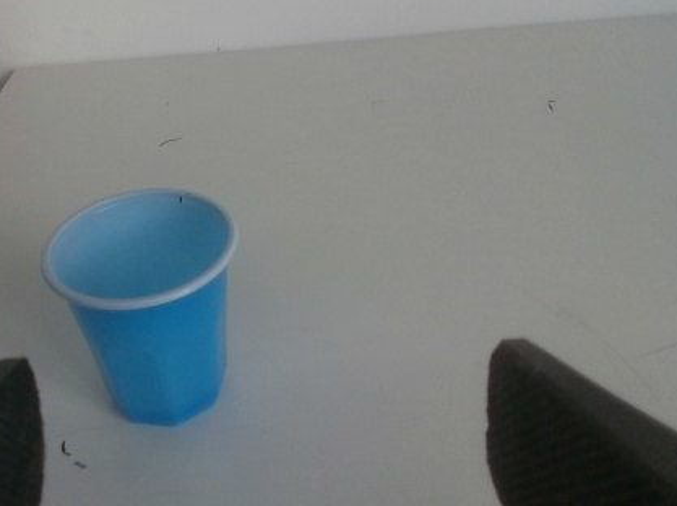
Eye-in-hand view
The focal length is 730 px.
* **the cup sideways correction:** Left 52 mm.
* **remaining stroke from the fingertips to the cup:** 197 mm.
